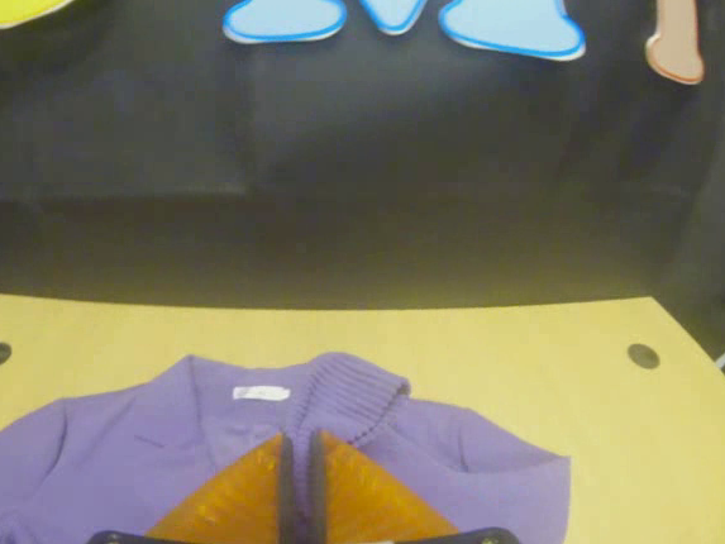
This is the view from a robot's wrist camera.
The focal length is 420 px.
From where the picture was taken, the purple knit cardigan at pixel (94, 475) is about 24.5 cm away.
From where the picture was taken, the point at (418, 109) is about 36.6 cm away.
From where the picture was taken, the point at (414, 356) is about 44.0 cm away.
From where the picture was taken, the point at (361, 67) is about 33.9 cm away.
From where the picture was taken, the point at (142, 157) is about 36.8 cm away.
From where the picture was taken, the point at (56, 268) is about 43.1 cm away.
